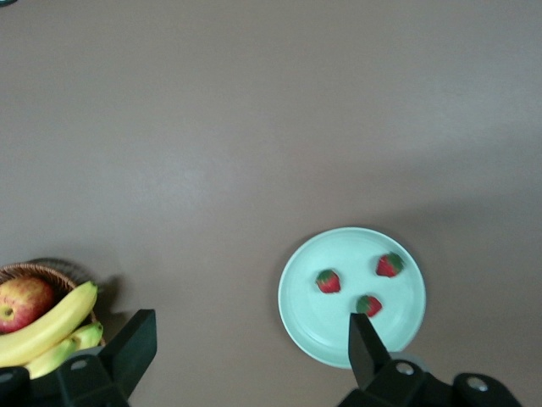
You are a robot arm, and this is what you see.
### So is the apple left of the fingers, or right of them?
Easy: left.

### Report the distance the wicker basket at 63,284 lies ahead of the fingertips along the gripper's heading.
Still 31.2 centimeters.

### How much farther forward along the approach axis is the apple than the fingertips?
I'd say 27.0 centimeters.

### Question for the scene: gripper goes 11 centimeters ahead in its facing direction — is the small red strawberry at 328,283 still beyond it?
yes

